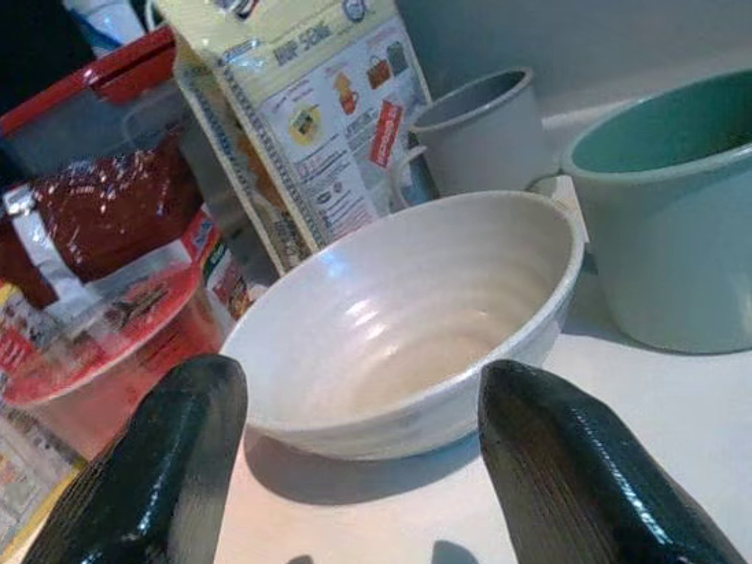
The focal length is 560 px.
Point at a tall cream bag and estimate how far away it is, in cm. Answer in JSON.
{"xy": [305, 89], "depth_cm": 35.4}
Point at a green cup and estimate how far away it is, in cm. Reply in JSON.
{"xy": [671, 212], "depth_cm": 18.7}
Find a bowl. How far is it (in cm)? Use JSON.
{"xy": [362, 353], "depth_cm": 31.1}
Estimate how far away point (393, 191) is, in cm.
40.9
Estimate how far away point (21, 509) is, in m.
0.350
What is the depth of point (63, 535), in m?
0.060
